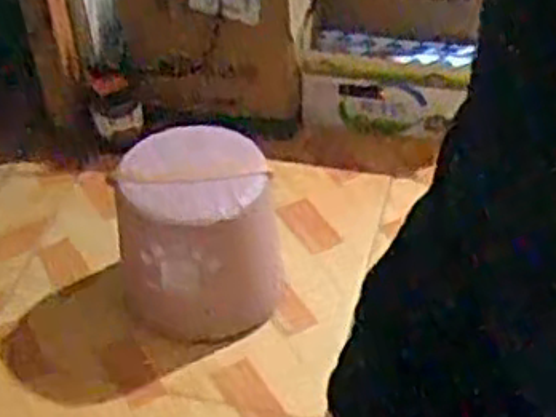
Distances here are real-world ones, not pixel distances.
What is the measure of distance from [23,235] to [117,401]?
525 mm

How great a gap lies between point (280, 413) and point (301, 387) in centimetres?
5.8

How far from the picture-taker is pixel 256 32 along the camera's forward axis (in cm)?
206.4

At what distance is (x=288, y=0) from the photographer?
79.98 inches

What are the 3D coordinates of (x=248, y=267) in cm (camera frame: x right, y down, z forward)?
(-5.6, 11.2, 185.4)

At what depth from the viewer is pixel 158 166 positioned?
168.7 centimetres

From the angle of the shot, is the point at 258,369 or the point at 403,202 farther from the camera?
the point at 403,202

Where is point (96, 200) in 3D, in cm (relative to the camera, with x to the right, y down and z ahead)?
(-38.2, -1.6, 206.7)

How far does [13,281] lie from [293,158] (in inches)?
26.03

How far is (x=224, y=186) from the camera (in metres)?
1.65

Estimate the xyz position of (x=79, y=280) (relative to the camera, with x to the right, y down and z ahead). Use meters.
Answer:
(-0.405, 0.145, 1.977)

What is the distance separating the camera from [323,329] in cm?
175.8

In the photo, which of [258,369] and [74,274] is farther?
[74,274]

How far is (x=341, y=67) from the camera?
2112 millimetres

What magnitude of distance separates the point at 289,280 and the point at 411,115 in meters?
0.56

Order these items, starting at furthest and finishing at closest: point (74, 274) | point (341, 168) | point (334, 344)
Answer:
point (341, 168)
point (74, 274)
point (334, 344)

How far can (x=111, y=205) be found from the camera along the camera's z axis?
6.775ft

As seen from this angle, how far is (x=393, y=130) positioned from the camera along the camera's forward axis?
2240 mm

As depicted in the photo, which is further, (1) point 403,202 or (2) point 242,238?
(1) point 403,202

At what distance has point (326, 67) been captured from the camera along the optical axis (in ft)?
6.86

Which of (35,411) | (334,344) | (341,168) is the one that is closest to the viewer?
(35,411)

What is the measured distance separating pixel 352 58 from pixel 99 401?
91.1 centimetres

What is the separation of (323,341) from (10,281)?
2.096 feet
